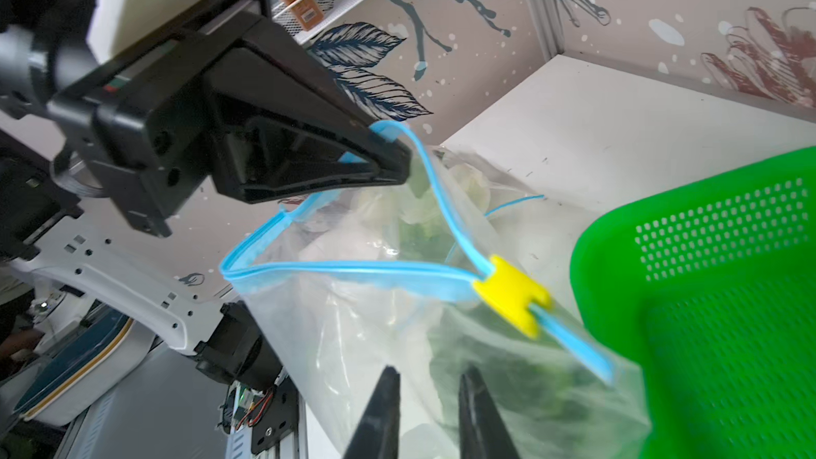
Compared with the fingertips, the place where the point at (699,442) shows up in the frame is lower.
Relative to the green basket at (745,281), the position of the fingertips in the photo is lower.
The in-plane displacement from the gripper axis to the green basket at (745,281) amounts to 30.1 centimeters right and 13.6 centimeters down.
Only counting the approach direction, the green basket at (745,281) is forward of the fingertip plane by 19.6 centimeters.
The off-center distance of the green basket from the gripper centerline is 30.1 centimeters right.
